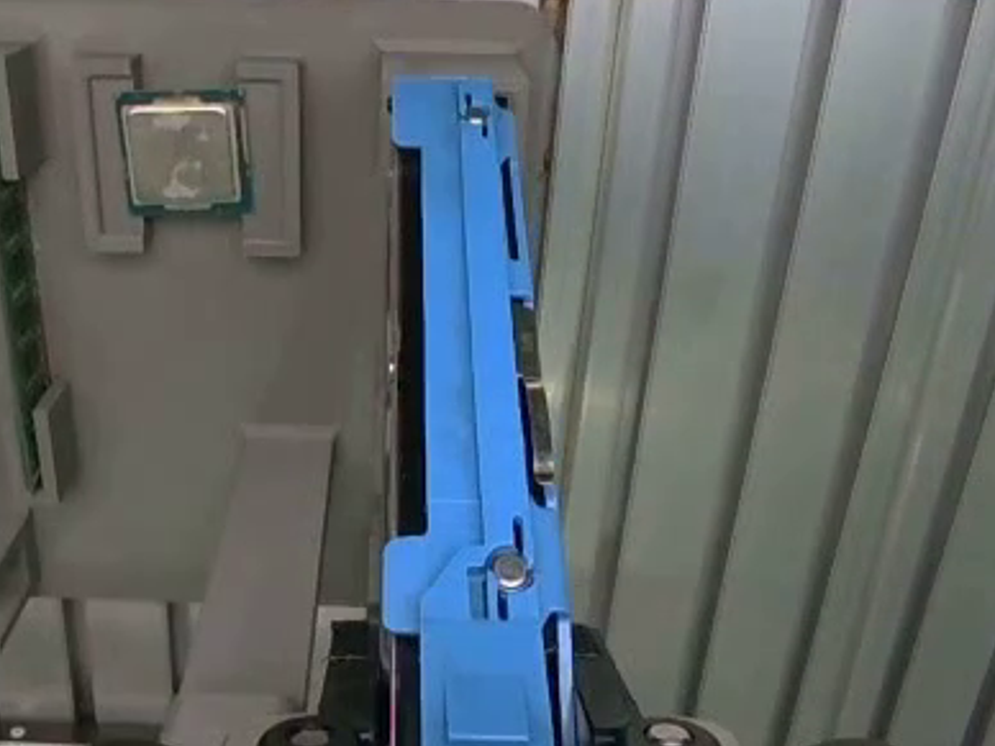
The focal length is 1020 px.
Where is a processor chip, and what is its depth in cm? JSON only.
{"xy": [185, 137], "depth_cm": 29.2}
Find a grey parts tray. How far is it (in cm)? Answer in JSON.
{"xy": [98, 360], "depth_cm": 33.3}
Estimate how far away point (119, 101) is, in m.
0.290
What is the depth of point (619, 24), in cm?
30.1
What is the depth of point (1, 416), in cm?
33.9
